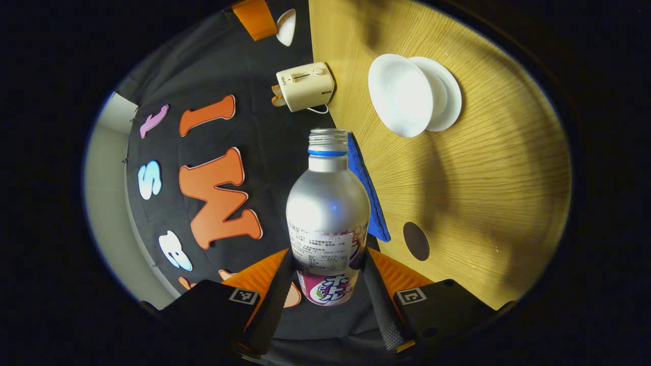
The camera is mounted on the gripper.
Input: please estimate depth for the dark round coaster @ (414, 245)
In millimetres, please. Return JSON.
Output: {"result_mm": 245}
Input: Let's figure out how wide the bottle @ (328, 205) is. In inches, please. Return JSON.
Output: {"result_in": 2.1}
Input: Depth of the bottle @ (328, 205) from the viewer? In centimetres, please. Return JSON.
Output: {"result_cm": 9.0}
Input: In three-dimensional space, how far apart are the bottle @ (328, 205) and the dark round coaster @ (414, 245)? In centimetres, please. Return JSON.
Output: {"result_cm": 24.9}
